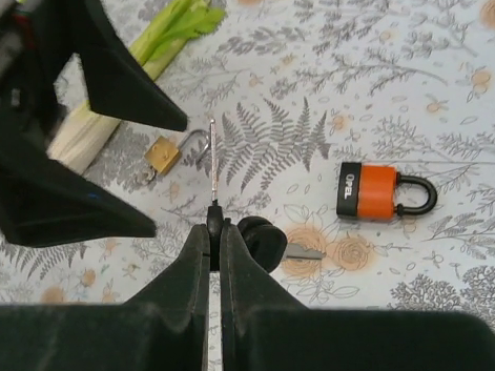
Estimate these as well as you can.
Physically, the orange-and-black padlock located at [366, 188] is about 3 in in length.
